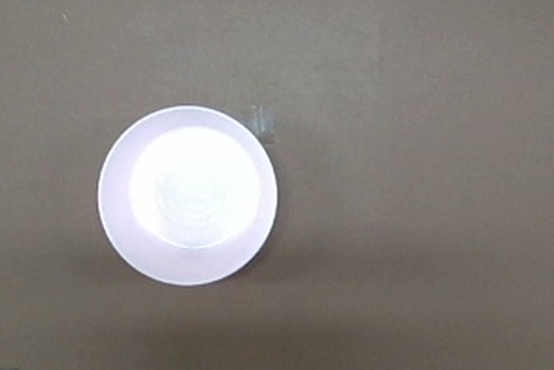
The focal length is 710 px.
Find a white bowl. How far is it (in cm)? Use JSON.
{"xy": [186, 177], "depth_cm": 51.6}
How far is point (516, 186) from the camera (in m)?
0.521
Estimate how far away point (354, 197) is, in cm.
51.9
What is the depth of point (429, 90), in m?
0.522
